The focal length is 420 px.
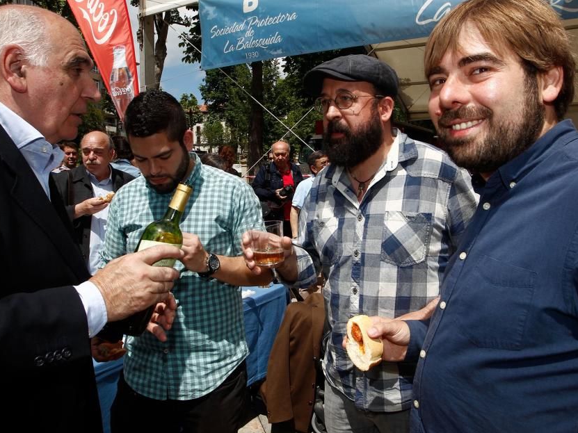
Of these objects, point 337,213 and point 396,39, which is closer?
point 337,213

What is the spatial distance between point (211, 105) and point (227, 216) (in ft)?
185

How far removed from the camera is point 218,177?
2352 mm

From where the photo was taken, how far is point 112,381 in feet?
9.05

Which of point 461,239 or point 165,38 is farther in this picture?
point 165,38

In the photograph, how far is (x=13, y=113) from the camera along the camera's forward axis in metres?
1.39

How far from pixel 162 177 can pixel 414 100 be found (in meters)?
9.85

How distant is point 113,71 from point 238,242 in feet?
11.8

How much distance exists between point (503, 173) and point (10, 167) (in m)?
1.50

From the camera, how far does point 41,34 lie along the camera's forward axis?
4.75 ft

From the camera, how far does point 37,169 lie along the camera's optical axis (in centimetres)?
151

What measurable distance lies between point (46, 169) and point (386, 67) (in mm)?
1662

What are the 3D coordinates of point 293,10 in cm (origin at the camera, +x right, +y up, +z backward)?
(5, 232, -469)

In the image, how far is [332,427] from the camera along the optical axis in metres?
2.20

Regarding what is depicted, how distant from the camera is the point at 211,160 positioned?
610 cm

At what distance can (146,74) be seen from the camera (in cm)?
573

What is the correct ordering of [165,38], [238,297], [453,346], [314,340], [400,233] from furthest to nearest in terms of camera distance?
[165,38], [314,340], [238,297], [400,233], [453,346]

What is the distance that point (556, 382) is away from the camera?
107 cm

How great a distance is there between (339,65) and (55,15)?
128 centimetres

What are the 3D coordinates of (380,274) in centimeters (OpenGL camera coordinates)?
(43, -27, -200)

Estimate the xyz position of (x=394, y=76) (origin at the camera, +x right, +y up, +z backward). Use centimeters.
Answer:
(55, 73, -221)

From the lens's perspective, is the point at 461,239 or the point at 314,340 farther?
the point at 314,340

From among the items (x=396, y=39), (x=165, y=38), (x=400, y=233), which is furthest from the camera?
(x=165, y=38)
